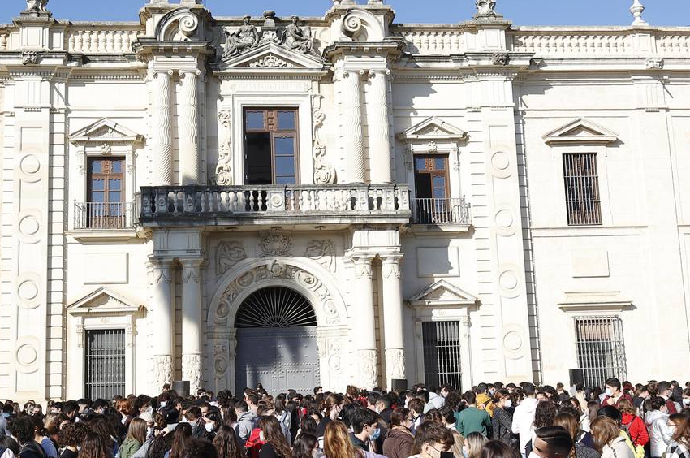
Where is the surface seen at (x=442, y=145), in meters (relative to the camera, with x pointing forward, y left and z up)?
(25.55, -2.71, 2.33)

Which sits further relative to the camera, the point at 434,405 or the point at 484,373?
the point at 484,373

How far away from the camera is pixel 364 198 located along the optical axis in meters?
23.3

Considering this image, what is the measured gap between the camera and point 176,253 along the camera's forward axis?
895 inches

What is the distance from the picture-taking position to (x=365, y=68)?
2472 cm

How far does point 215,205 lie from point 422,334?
258 inches

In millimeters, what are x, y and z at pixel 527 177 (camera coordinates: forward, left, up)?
(25866, -5153, 1459)

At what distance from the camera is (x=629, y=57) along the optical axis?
26647 mm

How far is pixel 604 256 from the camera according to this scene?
1011 inches

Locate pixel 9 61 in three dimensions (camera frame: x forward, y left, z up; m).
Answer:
(24.11, 8.95, 4.47)

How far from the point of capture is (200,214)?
74.3 feet

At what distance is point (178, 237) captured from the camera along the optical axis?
74.9 ft

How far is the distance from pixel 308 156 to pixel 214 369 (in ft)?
20.8

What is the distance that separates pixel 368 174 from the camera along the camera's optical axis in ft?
81.2

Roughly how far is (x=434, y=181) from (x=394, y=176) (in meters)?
1.27

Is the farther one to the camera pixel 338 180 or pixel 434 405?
pixel 338 180

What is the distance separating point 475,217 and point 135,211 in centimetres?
920

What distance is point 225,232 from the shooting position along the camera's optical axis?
2366cm

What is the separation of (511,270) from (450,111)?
15.7ft

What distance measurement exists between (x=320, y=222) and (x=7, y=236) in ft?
27.0
